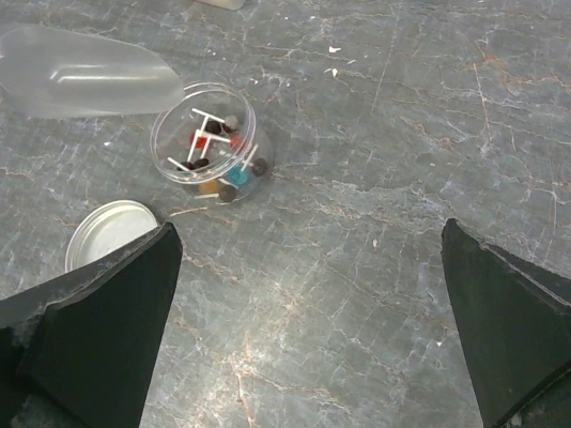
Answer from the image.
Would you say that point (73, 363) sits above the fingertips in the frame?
No.
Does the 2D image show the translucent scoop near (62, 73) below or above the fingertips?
Above.
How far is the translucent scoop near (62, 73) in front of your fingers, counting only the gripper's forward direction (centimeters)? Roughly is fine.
14 cm.
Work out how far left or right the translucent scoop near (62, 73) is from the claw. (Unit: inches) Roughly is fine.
Left: 6 in.
